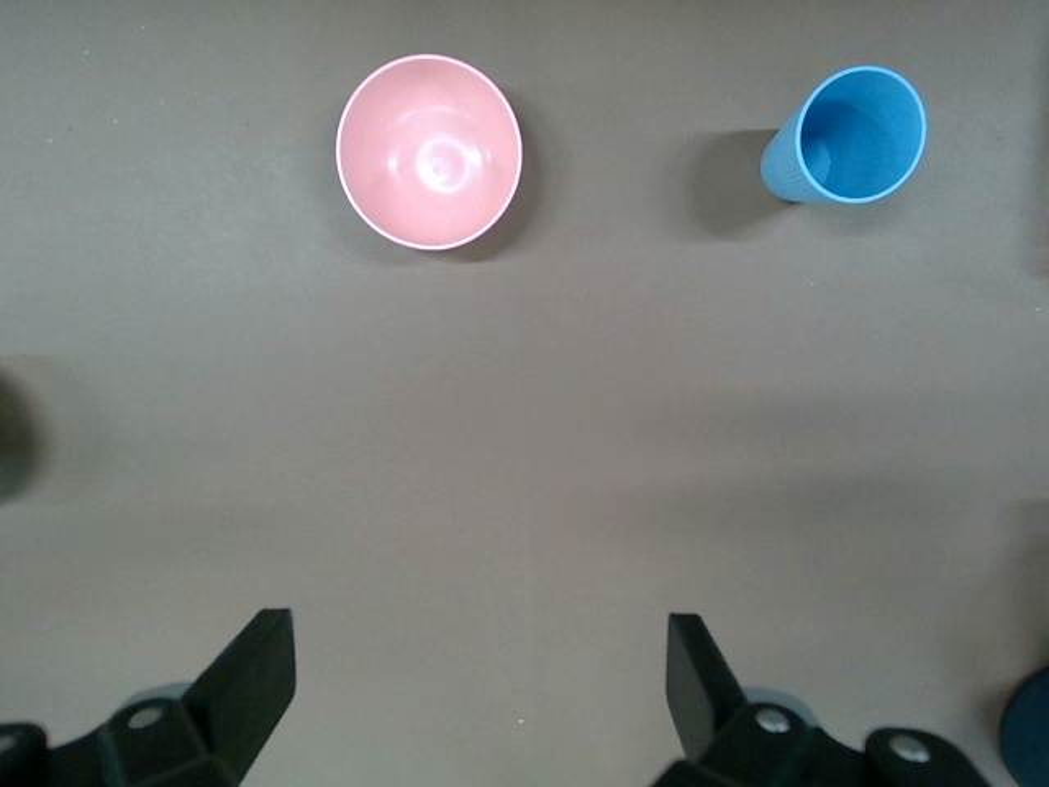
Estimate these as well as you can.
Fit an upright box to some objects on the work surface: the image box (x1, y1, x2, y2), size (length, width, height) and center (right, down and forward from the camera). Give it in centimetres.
1. blue cup: [761, 66, 926, 203]; [8.4, 8.0, 10.5]; [21.4, -17.5, 45.1] cm
2. pink bowl: [336, 54, 523, 249]; [13.3, 13.0, 5.1]; [-7.0, -17.9, 48.6] cm

